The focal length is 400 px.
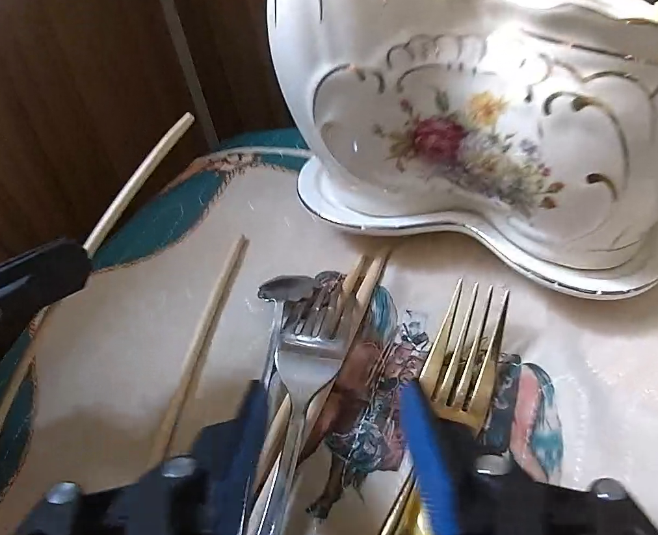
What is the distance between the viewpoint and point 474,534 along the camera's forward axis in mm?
58

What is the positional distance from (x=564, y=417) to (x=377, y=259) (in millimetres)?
106

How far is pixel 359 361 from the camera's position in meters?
0.146

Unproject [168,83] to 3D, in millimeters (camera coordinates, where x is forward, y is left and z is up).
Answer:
(450, 207, 241)

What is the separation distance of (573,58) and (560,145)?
0.027 metres

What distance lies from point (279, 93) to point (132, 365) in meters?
0.392

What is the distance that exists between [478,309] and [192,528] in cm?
13.0

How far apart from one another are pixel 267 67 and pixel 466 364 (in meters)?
0.428

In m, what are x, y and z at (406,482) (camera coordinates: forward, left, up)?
(0.107, -0.024, -0.065)

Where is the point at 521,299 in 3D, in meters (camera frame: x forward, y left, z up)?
(0.150, -0.079, -0.012)

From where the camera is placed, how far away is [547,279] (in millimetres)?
132

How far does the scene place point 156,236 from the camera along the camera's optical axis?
23.0 cm

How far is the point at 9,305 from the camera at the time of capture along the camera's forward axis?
0.096m

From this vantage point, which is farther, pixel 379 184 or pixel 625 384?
pixel 379 184

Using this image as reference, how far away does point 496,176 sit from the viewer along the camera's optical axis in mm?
126

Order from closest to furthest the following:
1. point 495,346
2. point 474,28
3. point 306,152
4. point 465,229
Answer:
point 474,28
point 495,346
point 465,229
point 306,152

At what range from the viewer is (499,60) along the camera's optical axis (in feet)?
0.335

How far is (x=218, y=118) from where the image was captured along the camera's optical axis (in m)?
0.523

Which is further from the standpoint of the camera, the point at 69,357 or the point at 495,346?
the point at 69,357

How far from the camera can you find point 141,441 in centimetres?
13.4

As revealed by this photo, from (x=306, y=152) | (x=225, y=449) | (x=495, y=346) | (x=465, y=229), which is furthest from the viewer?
(x=306, y=152)

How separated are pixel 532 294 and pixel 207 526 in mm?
145

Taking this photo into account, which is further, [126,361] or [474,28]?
[126,361]
